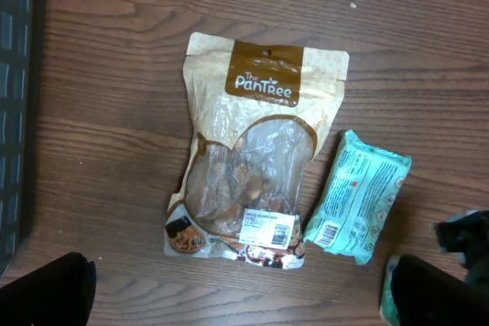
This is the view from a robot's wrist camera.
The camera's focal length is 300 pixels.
In a mirrored copy of the camera image, which side of the beige Pantree snack pouch seen at 266,90 would the teal packet seen at 370,169 appear on: right or left?
Options: left | right
left
Suppose the right side of the image were blacked out. Would the teal packet seen at 370,169 be hidden?
Options: yes | no
yes
